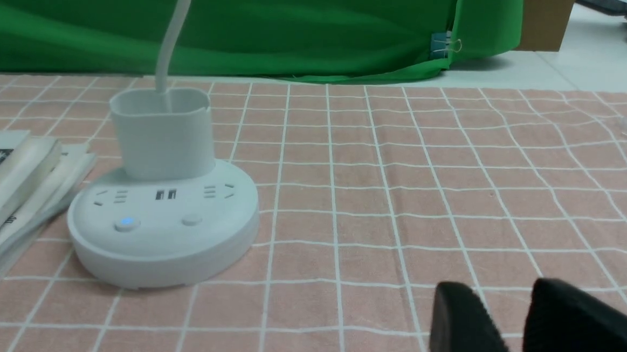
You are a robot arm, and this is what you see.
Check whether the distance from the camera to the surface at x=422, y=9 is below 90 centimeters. yes
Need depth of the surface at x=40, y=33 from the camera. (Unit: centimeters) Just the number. 61
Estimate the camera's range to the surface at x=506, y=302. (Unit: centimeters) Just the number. 32
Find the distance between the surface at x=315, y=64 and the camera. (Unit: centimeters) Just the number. 66
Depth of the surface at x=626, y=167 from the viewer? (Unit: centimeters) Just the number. 47
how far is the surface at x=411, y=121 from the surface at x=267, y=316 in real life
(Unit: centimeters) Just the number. 31
